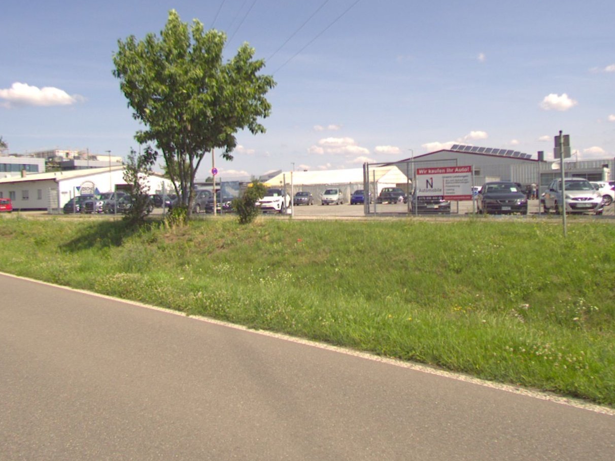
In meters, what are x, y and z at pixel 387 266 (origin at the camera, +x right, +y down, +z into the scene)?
(1.45, 0.63, 9.21)

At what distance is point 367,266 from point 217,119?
24.9 ft

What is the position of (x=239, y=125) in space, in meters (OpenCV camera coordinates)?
(-1.97, -2.97, 14.55)

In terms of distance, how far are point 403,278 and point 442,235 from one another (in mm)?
1774

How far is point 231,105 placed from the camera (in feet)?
48.0

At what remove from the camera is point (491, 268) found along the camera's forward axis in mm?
8123

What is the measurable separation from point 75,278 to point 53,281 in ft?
2.60

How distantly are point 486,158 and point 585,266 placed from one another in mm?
69676

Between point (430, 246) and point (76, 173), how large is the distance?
7658 cm

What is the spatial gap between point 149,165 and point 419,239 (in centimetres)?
875

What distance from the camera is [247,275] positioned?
423 inches

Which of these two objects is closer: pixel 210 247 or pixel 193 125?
pixel 210 247

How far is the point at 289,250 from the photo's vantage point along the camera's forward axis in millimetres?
11324

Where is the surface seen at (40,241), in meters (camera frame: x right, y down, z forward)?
(-10.21, 0.40, 19.36)

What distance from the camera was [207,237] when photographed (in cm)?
1380

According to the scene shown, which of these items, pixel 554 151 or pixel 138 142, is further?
pixel 138 142

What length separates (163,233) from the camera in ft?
50.2

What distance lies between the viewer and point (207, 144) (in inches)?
600

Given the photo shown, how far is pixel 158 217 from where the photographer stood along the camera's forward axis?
17.9 m

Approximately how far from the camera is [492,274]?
7966 millimetres

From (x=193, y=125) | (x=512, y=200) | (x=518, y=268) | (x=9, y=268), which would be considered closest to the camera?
(x=518, y=268)

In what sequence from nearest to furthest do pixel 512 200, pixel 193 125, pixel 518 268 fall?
pixel 518 268
pixel 193 125
pixel 512 200

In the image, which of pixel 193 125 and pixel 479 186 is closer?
pixel 193 125
